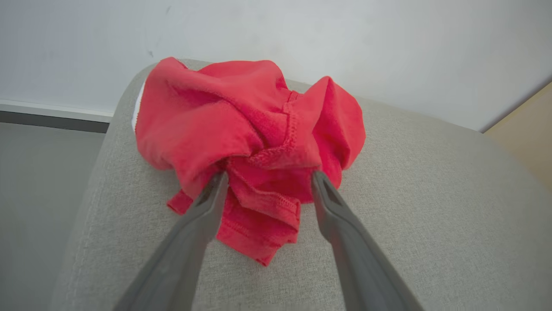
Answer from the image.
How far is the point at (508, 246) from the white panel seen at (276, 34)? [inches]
19.7 inches
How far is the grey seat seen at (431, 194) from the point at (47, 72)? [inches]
28.8 inches
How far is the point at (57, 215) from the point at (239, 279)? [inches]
19.2 inches
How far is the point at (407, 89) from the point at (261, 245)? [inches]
24.6 inches
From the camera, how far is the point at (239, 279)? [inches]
5.5 inches
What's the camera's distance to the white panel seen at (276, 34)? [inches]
17.2 inches
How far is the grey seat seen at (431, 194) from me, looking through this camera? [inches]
9.7 inches
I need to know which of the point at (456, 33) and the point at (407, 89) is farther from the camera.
the point at (407, 89)
